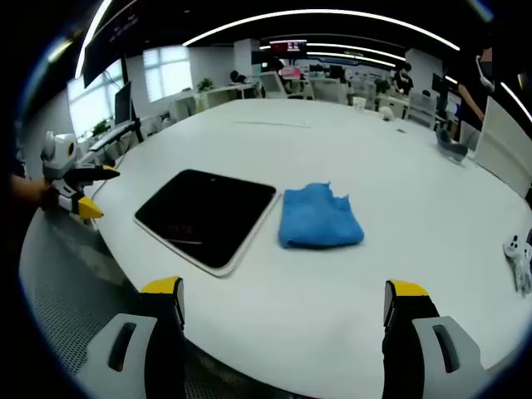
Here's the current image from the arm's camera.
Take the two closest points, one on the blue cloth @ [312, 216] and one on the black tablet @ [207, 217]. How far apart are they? About 1.7 centimeters.
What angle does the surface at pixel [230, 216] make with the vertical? About 89°.
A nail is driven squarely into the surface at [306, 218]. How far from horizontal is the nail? About 77°.
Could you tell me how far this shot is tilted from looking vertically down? About 49°.
